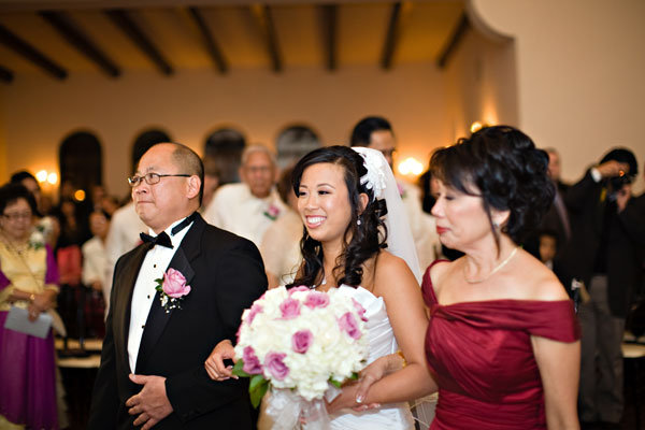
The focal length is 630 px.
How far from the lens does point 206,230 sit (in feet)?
9.15

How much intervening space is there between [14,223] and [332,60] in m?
11.2

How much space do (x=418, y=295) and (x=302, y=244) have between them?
0.76 metres

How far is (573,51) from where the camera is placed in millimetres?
7781

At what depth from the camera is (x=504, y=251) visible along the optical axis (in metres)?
2.01

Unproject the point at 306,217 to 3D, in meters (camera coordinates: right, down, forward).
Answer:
(-0.06, 0.01, 2.49)

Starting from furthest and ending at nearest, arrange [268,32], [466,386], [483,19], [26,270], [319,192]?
[268,32]
[483,19]
[26,270]
[319,192]
[466,386]

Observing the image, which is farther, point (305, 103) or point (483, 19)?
point (305, 103)

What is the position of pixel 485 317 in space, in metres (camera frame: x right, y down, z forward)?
(0.49, 0.31, 1.92)

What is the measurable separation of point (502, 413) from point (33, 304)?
371 centimetres

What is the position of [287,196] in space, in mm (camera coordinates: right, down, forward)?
(-258, -139, 4672)

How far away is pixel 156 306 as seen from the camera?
8.53 feet

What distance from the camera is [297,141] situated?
1611 centimetres

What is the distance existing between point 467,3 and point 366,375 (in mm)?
6746

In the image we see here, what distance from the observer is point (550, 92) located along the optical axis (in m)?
7.82

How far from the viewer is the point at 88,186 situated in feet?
52.5

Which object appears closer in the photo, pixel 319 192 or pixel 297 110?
pixel 319 192

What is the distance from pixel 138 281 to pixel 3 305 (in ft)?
7.75

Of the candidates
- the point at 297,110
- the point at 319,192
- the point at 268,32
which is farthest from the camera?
the point at 297,110

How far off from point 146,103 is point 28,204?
11.9 m

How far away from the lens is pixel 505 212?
6.37 feet

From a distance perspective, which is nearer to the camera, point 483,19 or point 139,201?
point 139,201

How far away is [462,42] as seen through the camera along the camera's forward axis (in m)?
13.2
